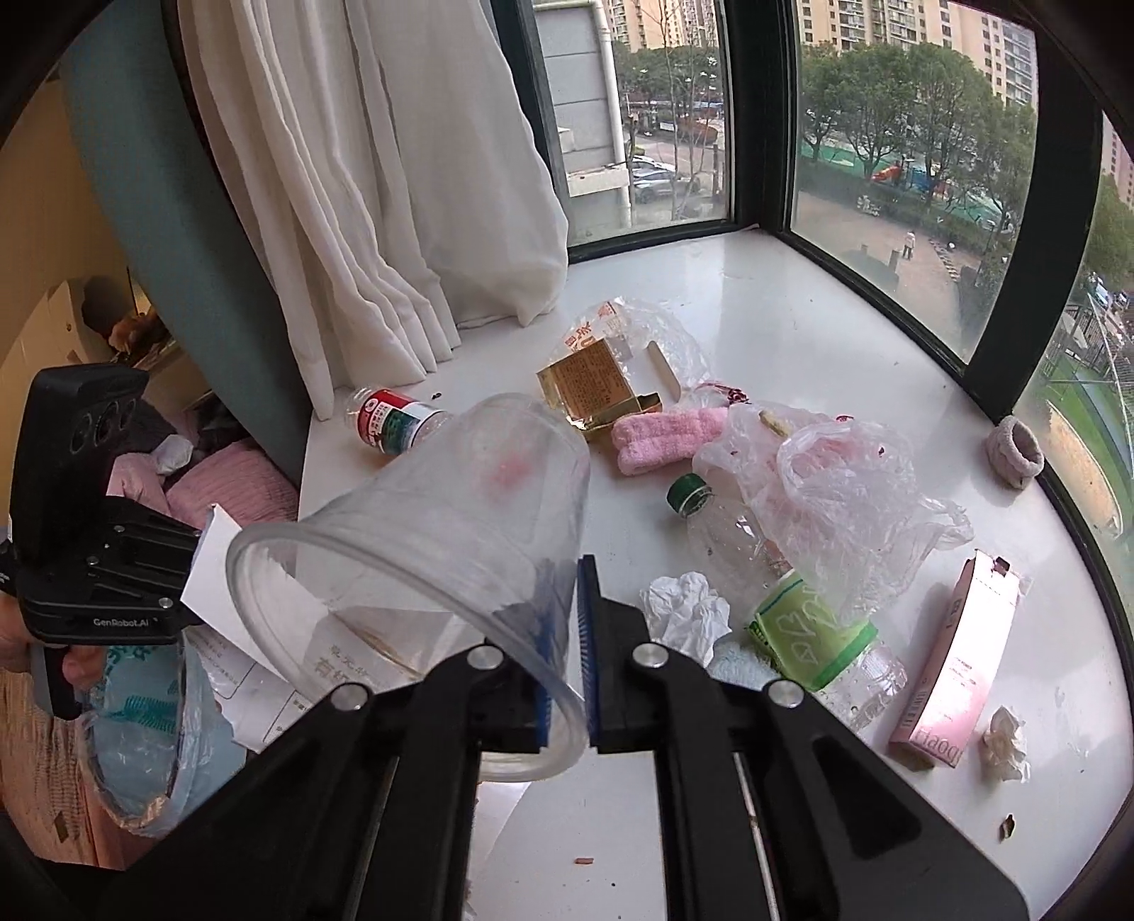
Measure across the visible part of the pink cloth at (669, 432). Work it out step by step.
Physical size ~ 4.1 cm
Opposite edges: (667, 412), (674, 461)
Apparent size = sqrt((674 - 667)**2 + (461 - 412)**2) = 49 px
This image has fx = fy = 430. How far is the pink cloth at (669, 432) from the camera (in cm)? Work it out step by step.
Distance = focal length * physical size / apparent size = 430 * 4.1 / 49 = 36.0 cm
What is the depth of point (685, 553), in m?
0.32
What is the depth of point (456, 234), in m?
0.42
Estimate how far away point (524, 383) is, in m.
0.47
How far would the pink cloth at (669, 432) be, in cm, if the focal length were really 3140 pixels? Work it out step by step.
Distance = focal length * physical size / apparent size = 3140 * 4.1 / 49 = 262.7 cm
